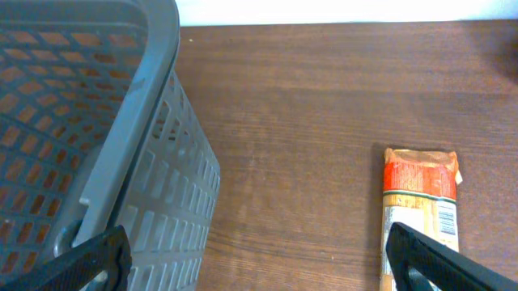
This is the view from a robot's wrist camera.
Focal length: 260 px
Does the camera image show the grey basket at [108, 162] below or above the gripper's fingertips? above
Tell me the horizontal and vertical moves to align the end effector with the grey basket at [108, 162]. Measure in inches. left 2.7; up 0.5
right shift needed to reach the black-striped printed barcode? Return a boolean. true
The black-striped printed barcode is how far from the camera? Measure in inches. 12.4
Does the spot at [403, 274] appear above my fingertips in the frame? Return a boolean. false
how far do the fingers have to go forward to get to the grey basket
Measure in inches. 1.4
